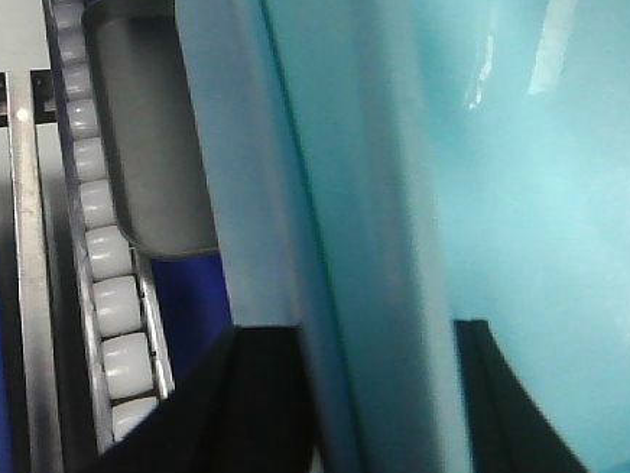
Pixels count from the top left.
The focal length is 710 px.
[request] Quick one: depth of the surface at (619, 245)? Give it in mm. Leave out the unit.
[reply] 221
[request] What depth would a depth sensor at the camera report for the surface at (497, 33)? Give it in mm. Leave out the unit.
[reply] 218
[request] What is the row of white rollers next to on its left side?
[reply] The white rollers are next to a long metal rail.
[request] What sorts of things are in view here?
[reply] There is a large light blue plastic object, a row of white rollers, a grey rounded object, a metal rail and some dark gripper parts.
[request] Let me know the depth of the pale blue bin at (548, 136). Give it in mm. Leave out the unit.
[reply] 221
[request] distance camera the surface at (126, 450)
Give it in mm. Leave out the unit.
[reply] 80
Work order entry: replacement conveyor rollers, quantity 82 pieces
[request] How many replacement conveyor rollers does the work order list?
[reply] The work order lists 82 pieces.
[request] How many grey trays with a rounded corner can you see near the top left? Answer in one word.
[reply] One.
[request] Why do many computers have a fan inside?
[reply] A fan moves air through the computer to keep its parts from overheating.
